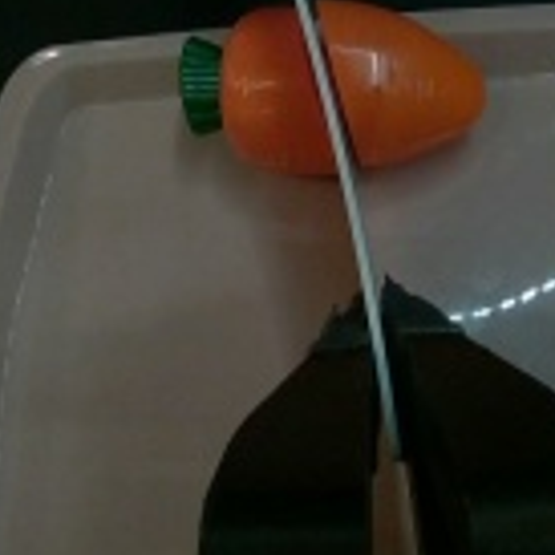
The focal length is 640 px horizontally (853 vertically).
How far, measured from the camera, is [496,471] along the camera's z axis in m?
0.076

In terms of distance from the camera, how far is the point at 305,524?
0.241 ft

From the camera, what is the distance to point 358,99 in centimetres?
16.2

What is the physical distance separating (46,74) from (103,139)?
2.6cm

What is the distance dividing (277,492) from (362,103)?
10.3 centimetres

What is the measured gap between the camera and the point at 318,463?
3.20 inches

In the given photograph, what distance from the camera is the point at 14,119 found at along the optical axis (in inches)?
8.76

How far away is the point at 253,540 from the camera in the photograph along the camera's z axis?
7.3cm

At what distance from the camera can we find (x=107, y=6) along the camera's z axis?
0.768 feet

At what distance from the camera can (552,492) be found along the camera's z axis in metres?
0.072

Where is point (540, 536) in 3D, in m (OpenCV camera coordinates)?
(0.030, 0.022, 0.070)

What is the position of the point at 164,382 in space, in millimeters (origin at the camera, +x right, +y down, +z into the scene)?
(-32, 22, 189)

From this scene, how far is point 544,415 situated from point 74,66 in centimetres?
18.5
